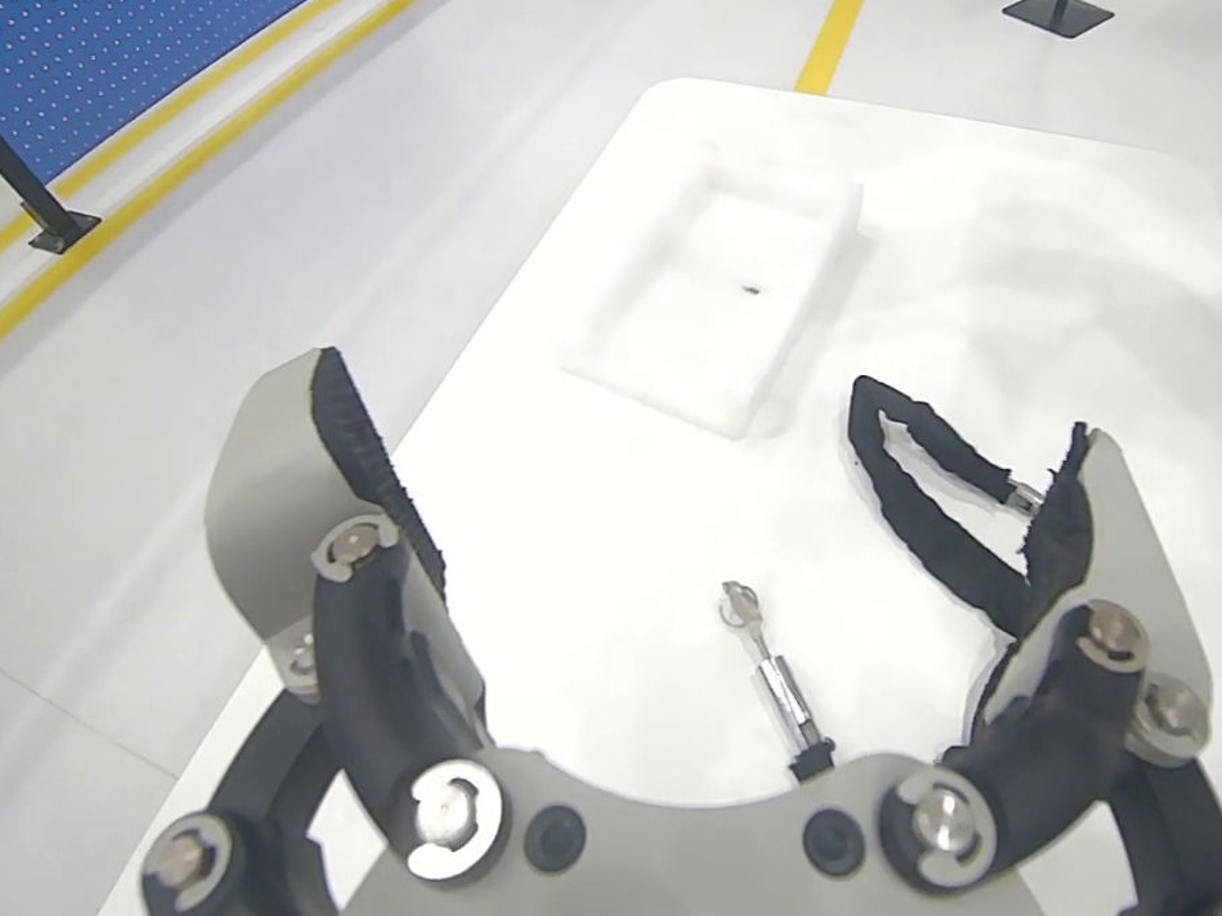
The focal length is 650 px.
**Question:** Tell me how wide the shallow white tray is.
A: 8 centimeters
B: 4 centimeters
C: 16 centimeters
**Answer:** C

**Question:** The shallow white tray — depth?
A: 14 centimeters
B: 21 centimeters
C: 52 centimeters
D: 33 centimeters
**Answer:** C

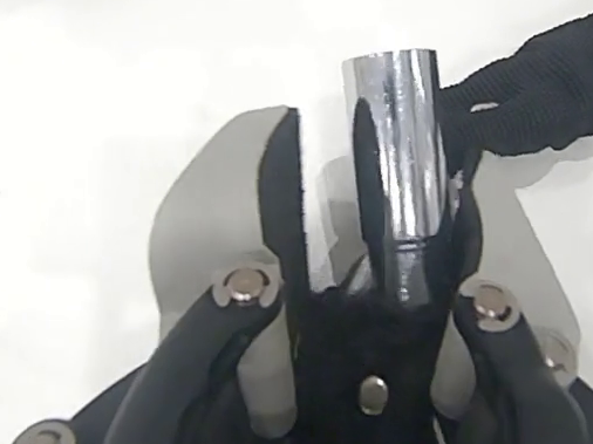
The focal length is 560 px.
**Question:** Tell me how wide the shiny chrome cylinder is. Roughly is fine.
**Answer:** 2 centimeters.

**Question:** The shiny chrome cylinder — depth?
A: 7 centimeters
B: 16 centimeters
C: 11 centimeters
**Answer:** C

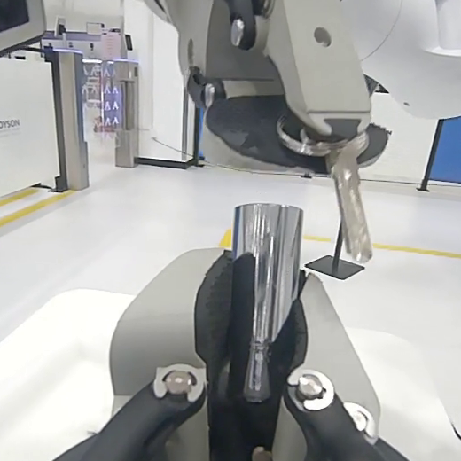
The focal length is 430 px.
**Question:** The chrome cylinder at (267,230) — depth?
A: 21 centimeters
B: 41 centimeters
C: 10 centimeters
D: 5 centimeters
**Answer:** C

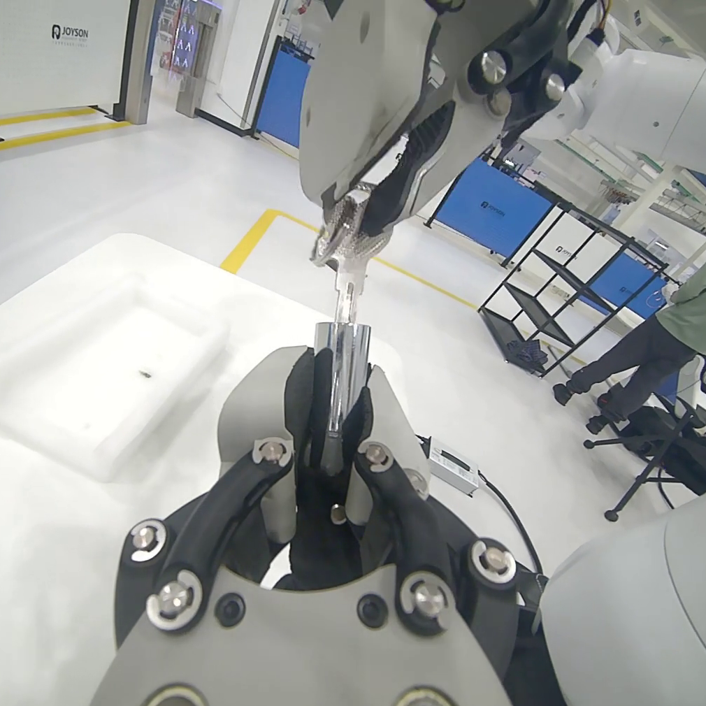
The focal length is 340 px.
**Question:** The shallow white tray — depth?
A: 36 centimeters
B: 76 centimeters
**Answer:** A

